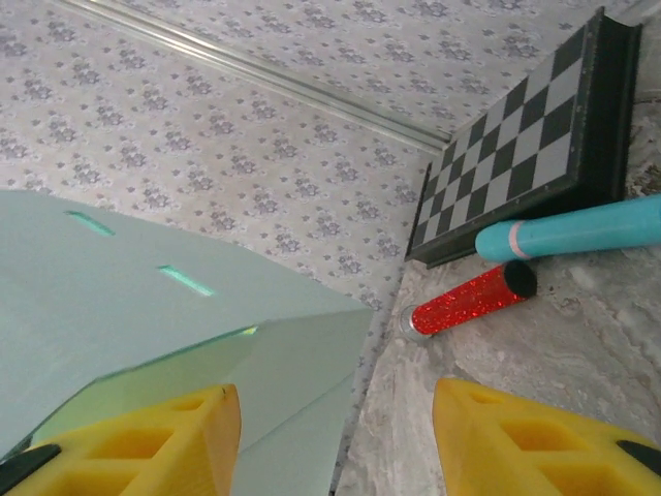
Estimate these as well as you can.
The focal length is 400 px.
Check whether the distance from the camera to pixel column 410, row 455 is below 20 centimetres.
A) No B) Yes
A
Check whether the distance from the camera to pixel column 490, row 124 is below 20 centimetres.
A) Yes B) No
B
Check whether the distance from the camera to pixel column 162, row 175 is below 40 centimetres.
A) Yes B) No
B
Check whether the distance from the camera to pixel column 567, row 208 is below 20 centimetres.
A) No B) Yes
A
